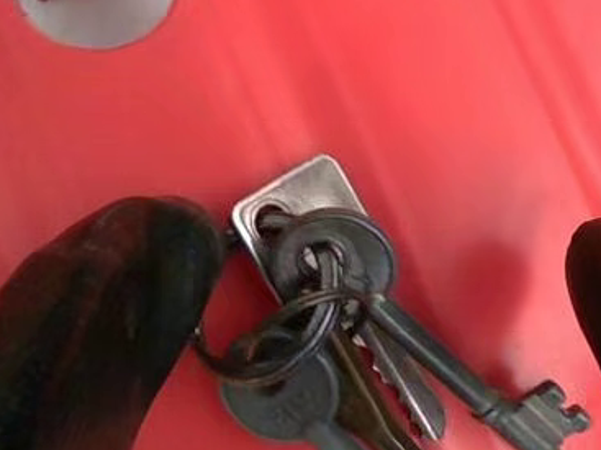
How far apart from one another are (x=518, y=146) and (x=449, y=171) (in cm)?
1.5

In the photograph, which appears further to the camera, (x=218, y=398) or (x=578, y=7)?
(x=578, y=7)

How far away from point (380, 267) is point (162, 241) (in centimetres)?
3.4

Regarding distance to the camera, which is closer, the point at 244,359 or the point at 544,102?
the point at 244,359

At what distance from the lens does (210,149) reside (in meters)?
0.112

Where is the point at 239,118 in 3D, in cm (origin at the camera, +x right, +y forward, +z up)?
(-1.0, 11.4, 1.8)

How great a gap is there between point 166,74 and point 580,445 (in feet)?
0.318

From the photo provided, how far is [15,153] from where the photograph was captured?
0.107 meters

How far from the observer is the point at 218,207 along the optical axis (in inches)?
4.32

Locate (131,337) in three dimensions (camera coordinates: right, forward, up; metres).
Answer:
(-0.019, 0.076, -0.013)

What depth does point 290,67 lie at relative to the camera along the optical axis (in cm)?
11.6

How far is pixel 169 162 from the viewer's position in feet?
0.361

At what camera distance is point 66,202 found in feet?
0.349

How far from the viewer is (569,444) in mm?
114

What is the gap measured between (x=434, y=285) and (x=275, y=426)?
0.120 feet

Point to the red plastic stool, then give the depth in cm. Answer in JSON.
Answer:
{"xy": [483, 18], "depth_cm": 12.2}

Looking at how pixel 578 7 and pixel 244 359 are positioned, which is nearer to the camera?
pixel 244 359

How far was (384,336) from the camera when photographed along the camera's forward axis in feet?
0.338
